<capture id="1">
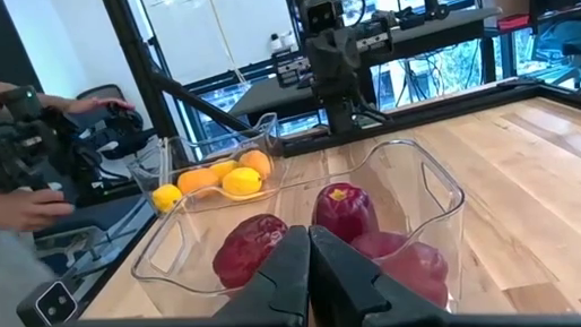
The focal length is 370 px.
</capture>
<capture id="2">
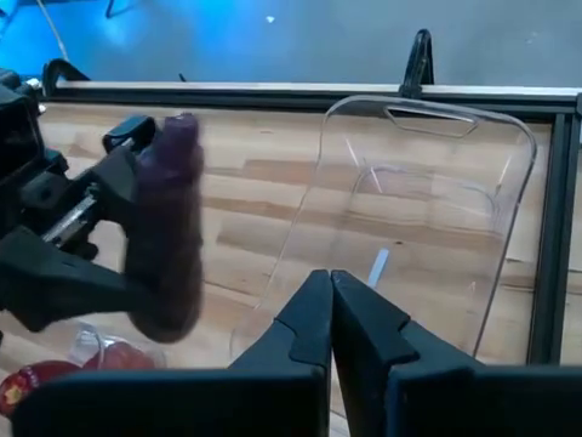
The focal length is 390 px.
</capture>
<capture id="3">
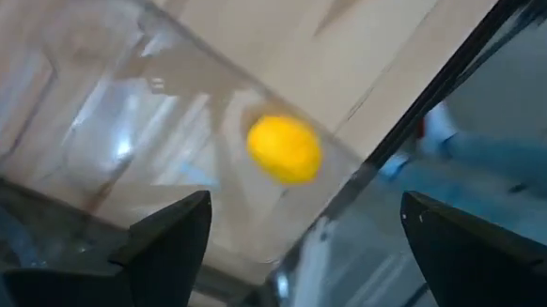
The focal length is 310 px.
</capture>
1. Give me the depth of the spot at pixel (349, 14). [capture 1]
62.2 cm.
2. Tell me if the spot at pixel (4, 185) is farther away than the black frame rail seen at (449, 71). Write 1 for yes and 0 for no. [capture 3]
0
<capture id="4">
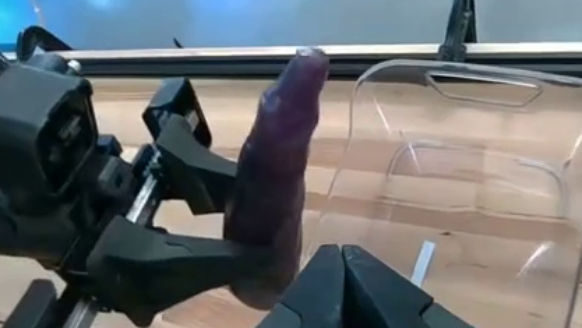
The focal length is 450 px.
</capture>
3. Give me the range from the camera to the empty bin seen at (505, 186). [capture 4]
36.9 cm.
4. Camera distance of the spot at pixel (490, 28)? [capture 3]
29.4 cm.
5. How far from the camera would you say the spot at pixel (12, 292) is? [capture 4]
53.8 cm.
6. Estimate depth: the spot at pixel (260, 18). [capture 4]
187.0 cm.
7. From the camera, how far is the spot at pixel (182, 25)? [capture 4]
208.1 cm.
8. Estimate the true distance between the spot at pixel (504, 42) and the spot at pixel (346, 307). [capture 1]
352.2 cm.
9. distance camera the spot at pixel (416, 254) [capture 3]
9.6 cm.
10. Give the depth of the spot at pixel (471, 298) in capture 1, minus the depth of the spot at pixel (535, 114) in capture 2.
-7.6 cm.
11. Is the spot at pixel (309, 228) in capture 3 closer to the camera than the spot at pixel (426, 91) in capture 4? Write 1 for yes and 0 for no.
1
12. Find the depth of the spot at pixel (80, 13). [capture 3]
21.9 cm.
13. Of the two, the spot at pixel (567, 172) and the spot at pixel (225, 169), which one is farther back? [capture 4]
The spot at pixel (567, 172).
